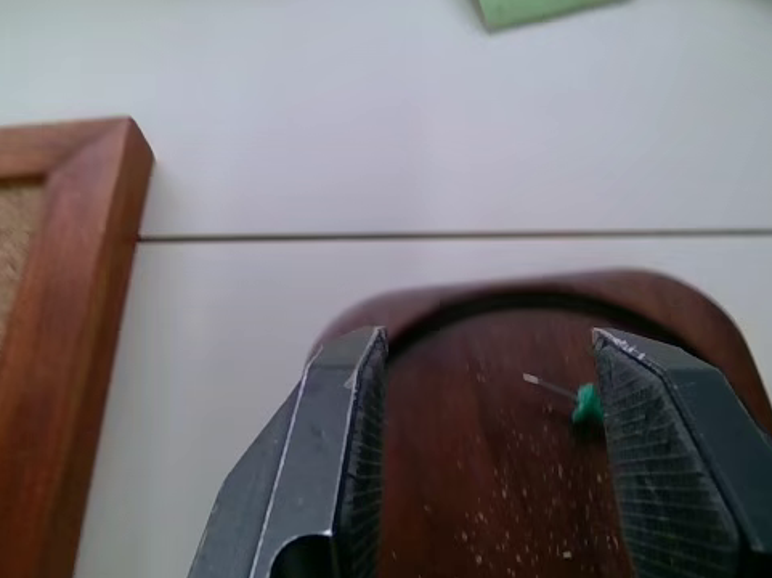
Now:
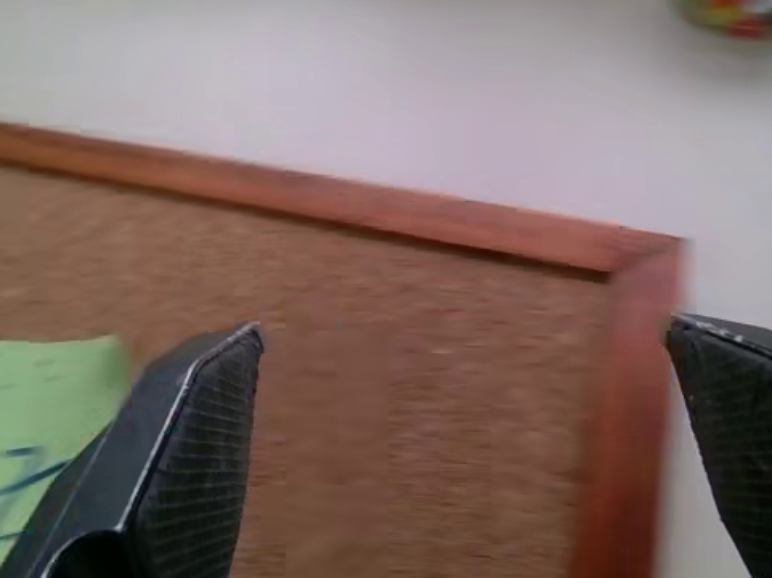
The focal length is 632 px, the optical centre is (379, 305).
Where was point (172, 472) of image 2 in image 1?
on the gripper
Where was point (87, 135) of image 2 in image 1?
out of view
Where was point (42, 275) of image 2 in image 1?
out of view
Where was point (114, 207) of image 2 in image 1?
out of view
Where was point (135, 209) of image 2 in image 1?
out of view
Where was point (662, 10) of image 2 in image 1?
out of view
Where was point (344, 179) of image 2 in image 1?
out of view
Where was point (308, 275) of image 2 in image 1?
out of view
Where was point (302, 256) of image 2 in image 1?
out of view
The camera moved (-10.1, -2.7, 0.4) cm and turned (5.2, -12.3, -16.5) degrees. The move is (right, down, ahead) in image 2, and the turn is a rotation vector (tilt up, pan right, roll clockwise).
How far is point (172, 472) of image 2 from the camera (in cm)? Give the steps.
In image 1: it moves with the camera, so can't triangulate
Depth by eye ≈ 6.5 cm
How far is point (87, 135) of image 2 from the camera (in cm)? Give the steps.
In image 1: out of view, so can't triangulate
Depth by eye ≈ 22.7 cm
